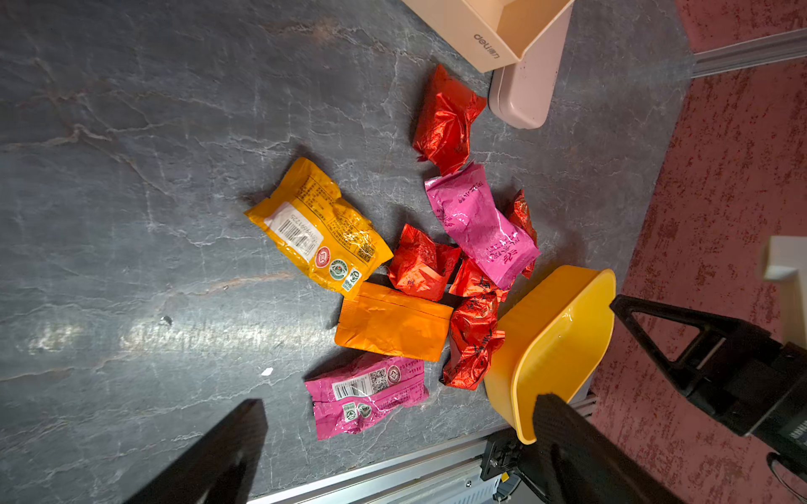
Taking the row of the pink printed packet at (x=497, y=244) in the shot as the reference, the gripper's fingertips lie below it.
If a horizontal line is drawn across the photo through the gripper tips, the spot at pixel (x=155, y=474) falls below it.
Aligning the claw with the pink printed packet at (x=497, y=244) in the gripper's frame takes 9.4 centimeters right and 3.0 centimeters down.
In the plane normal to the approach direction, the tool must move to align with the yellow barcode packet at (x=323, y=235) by 5.4 centimeters left and 0.6 centimeters up.
